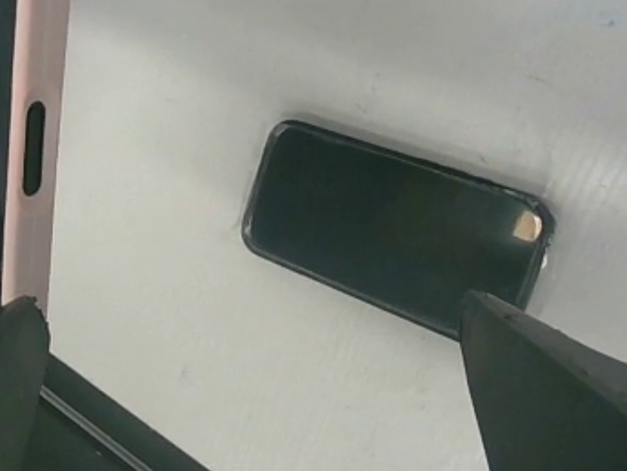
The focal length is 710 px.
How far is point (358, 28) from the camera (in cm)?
36.6
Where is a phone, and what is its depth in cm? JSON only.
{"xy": [408, 233], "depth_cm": 34.7}
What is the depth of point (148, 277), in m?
0.439
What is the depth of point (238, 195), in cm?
40.4
